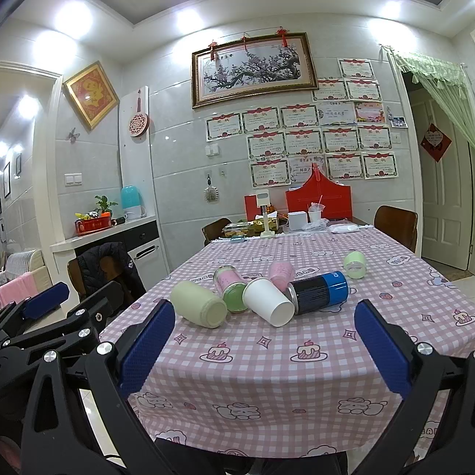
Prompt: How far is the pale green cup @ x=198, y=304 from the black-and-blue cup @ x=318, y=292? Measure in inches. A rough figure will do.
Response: They're about 9 in apart.

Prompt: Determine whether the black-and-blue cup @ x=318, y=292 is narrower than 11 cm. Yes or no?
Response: Yes.

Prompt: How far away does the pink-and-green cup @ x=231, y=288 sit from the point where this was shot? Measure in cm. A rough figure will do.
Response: 44 cm from the camera.

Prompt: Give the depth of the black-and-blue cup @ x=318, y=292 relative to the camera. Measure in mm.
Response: About 402 mm.

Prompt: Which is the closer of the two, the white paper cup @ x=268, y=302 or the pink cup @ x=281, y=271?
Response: The white paper cup sits closer.

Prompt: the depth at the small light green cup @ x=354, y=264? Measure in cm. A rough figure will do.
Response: 52 cm.

